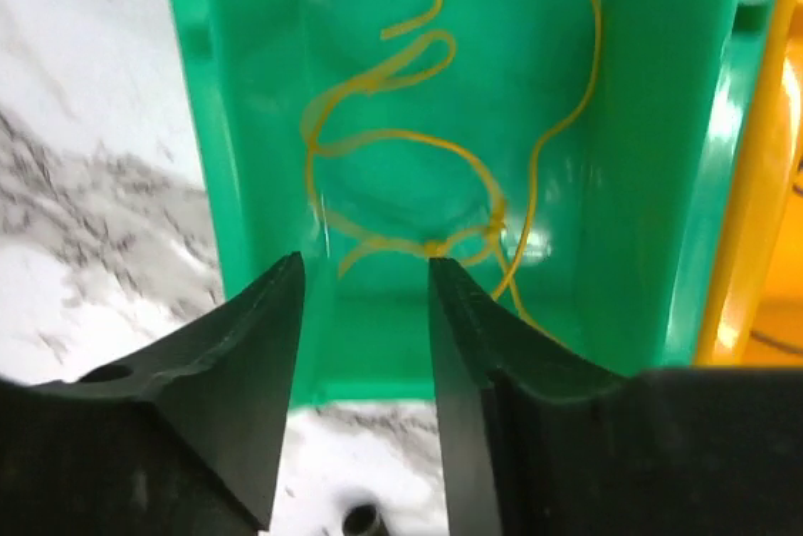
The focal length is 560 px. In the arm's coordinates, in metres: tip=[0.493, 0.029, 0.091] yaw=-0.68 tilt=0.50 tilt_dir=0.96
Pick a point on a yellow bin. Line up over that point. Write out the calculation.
Yellow bin: at (778, 294)
Where the gripper would land: (383, 187)
Error right in the image ≈ 0.154 m
Error up in the image ≈ -0.041 m
Image right, in the arm's axes = (cos(yaw), sin(yaw)) = (cos(-0.68), sin(-0.68)) = (0.778, -0.629)
Image up, in the arm's axes = (-sin(yaw), cos(yaw)) = (0.629, 0.778)
Move = error right × image right + error up × image up = 0.154 × (0.778, -0.629) + (-0.041) × (0.629, 0.778) = (0.094, -0.129) m
Target = tip + move = (0.493, 0.029) + (0.094, -0.129) = (0.587, -0.100) m
Length of the move = √(0.094² + (-0.129)²) = 0.160 m
Lined up already (within 0.02 m)? 0.160 ≥ 0.02, so no
